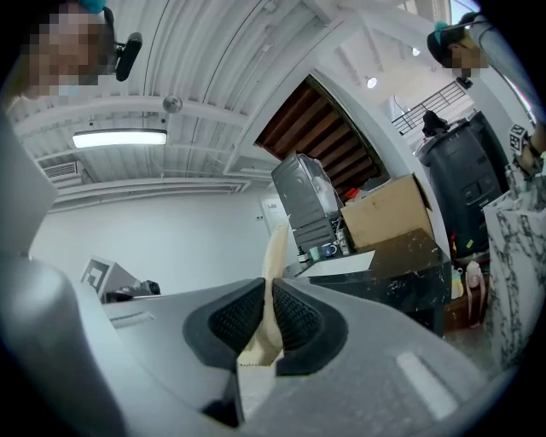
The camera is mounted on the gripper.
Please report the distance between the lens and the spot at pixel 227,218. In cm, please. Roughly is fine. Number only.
266
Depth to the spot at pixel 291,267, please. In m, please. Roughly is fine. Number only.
1.05
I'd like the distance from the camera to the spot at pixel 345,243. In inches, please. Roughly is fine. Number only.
32
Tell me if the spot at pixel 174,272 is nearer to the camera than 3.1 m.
Yes
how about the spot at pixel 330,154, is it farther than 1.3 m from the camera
Yes
